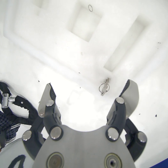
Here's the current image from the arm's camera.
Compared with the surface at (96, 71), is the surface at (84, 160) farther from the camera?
Nope.
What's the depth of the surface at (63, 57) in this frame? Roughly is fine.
About 17 centimeters.
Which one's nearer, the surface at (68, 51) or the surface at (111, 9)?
The surface at (111, 9).
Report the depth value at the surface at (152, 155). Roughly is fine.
About 24 centimeters.
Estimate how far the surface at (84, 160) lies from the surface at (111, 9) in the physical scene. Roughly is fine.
About 19 centimeters.
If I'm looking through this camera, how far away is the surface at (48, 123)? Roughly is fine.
About 7 centimeters.
